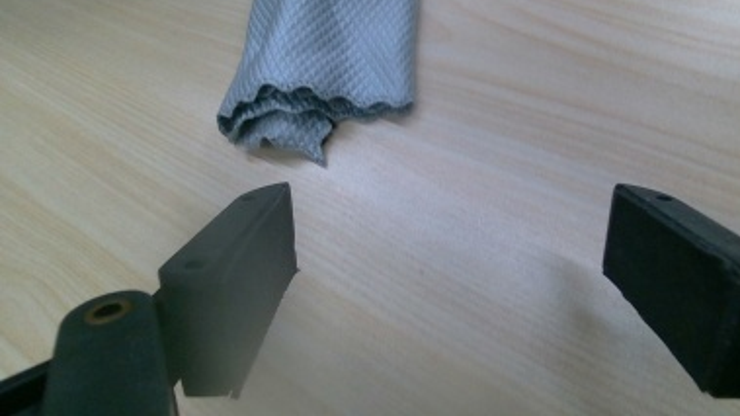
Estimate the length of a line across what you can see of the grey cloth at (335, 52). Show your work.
True size ≈ 6.8 cm
Edges: (245, 47), (413, 58)
Size in the image = sqrt((413 - 245)^2 + (58 - 47)^2) = 168 px
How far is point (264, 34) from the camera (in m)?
0.163
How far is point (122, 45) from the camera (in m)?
0.194
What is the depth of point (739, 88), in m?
0.142
